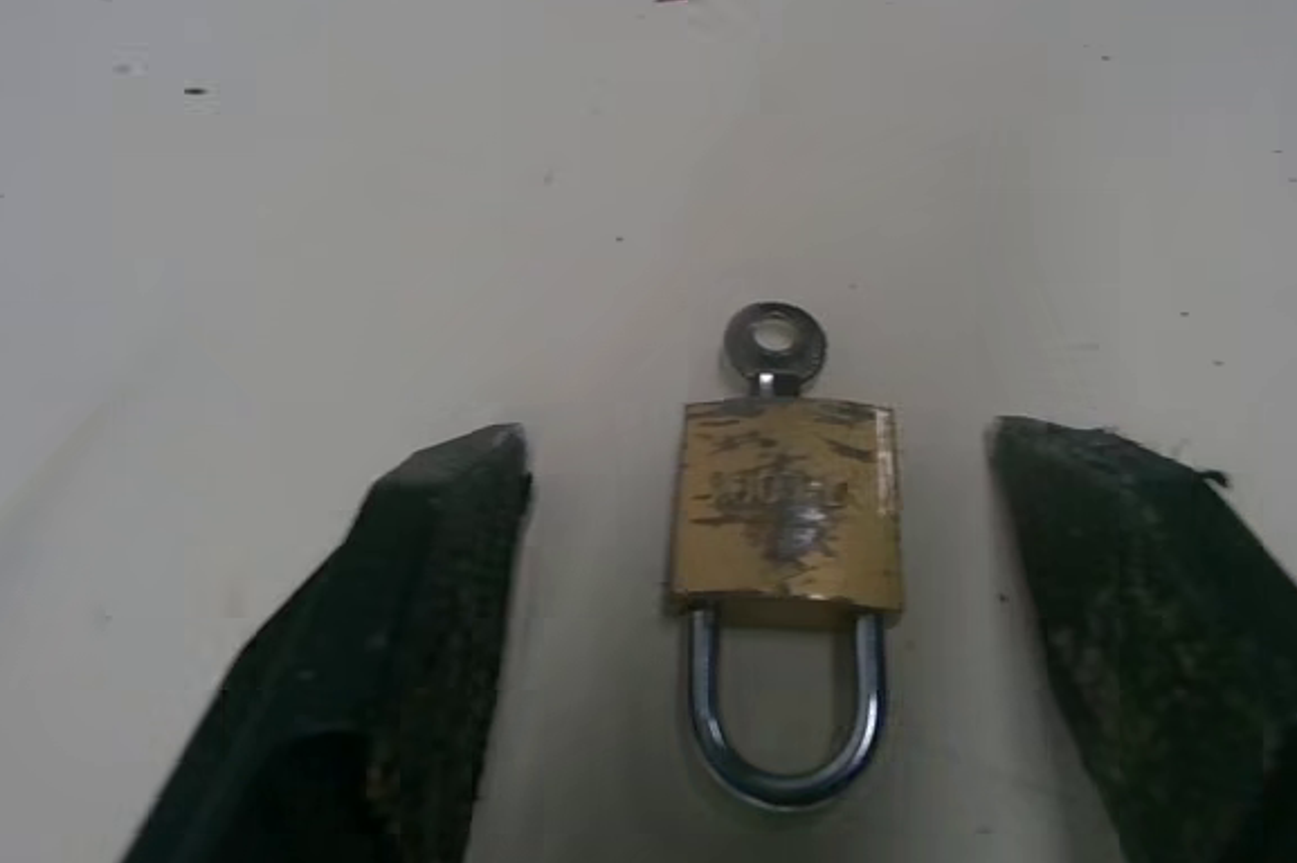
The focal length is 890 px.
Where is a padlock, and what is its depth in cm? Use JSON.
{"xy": [785, 522], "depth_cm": 9.1}
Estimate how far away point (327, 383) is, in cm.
11.2
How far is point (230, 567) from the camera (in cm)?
10.0
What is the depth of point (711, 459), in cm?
9.6
